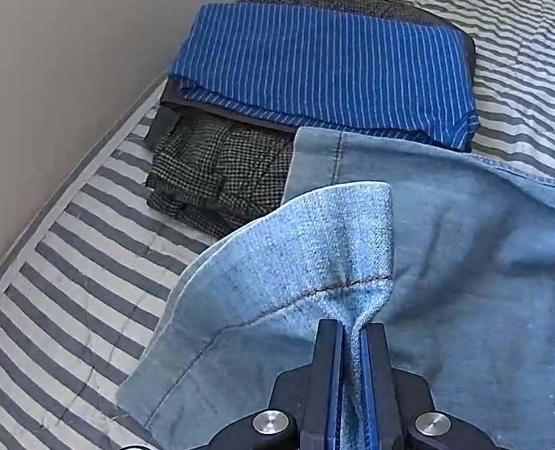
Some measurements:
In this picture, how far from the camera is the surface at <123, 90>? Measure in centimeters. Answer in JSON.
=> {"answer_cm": 41.4}
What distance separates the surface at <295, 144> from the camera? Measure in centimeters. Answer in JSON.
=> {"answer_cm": 29.1}
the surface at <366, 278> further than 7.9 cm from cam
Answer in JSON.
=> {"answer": true}
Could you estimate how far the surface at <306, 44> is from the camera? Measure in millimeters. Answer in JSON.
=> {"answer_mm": 338}
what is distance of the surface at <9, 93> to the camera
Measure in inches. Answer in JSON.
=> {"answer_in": 11.8}
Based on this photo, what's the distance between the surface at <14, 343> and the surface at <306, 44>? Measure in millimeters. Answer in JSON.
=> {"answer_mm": 324}
